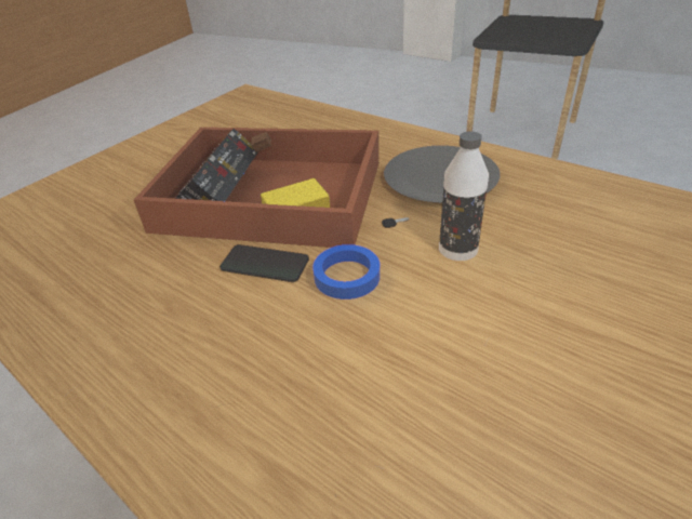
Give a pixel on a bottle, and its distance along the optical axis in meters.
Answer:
(464, 200), 0.754 meters

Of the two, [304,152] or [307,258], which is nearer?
[307,258]

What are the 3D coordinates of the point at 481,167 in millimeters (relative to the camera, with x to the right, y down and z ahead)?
(192, -132, 737)

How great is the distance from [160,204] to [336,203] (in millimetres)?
325

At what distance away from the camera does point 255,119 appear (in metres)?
1.307

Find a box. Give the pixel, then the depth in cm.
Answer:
(220, 170), 94.3 cm

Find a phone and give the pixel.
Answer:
[265, 263]

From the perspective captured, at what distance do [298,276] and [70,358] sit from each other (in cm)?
35.6

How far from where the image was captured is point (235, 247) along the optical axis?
0.873m

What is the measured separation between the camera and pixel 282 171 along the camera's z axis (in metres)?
1.080

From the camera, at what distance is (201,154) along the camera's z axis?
1.105 meters

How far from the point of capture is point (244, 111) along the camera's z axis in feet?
4.432

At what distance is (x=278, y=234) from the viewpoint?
87.3cm

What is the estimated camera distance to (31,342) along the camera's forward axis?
0.731 metres

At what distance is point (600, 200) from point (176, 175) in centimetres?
80.1

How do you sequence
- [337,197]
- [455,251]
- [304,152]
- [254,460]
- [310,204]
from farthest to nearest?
1. [304,152]
2. [337,197]
3. [310,204]
4. [455,251]
5. [254,460]

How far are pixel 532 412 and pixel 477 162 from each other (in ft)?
1.116

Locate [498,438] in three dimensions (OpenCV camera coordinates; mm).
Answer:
(171, 201, 584)

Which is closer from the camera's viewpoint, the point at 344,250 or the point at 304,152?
the point at 344,250

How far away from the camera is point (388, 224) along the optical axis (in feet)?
2.977
